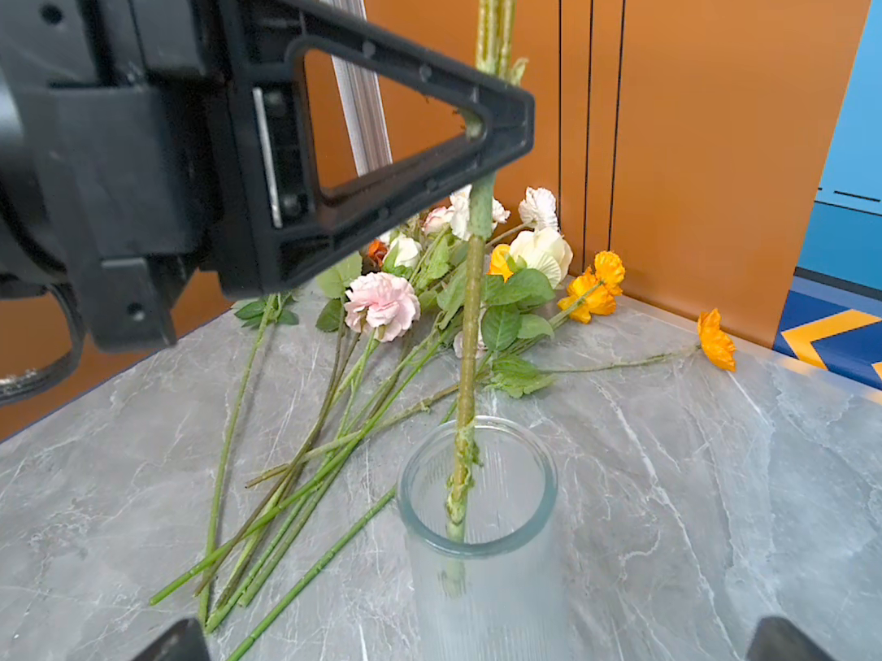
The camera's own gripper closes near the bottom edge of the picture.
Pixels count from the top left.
- Is the thin stem located at x=348, y=539 left or right of the robot hand?
= left
- What is the remaining forward travel for the fingers to reach the vase? Report lengths in cm.
= 9.0
- How far laterally do the gripper fingers have to travel to be aligned with the vase? Report lengths in cm. Count right as positive.
= 0.6
- I'd like the distance from the camera to the thin stem located at x=348, y=539. Report lengths in cm.
= 44.0
